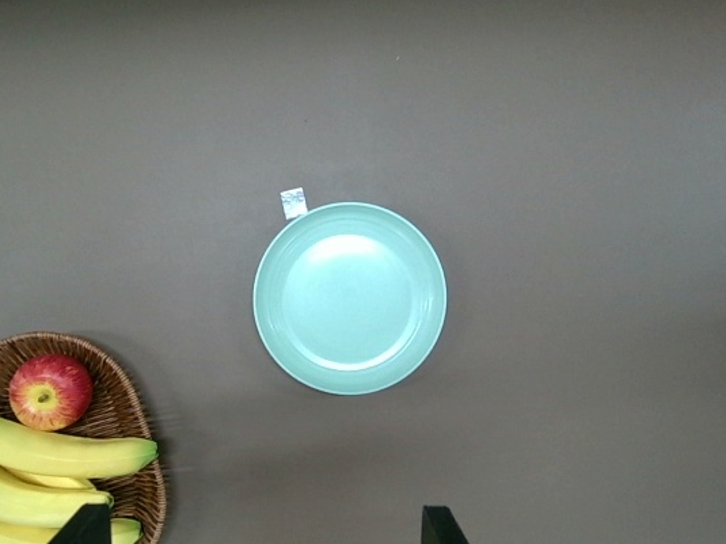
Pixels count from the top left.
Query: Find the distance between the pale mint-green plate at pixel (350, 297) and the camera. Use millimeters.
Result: 554
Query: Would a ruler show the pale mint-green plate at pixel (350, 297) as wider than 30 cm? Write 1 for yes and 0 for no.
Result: 0
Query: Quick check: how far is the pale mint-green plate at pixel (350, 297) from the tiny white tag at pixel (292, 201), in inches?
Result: 4.7
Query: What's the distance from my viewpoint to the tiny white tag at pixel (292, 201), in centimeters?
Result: 55.3
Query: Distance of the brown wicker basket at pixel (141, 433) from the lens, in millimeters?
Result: 537
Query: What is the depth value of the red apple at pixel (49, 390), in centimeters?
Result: 49.5
